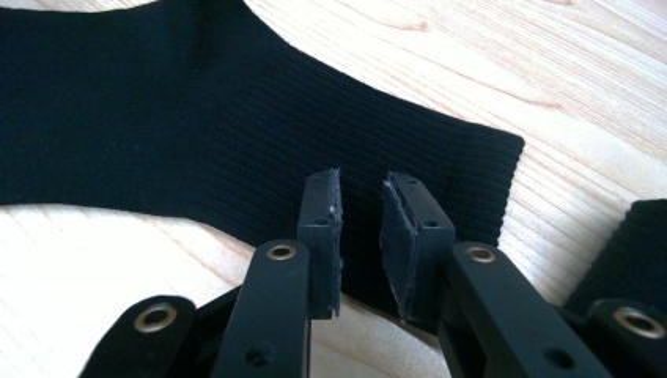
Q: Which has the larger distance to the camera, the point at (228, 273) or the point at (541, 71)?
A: point at (541, 71)
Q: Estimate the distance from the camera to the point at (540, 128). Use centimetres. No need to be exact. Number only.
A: 13
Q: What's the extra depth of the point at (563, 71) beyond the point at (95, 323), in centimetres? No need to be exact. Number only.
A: 5
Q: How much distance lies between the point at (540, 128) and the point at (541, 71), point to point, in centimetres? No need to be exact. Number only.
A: 3
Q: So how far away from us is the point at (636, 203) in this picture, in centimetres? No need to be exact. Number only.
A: 11
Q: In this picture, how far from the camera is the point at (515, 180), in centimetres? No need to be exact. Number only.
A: 12
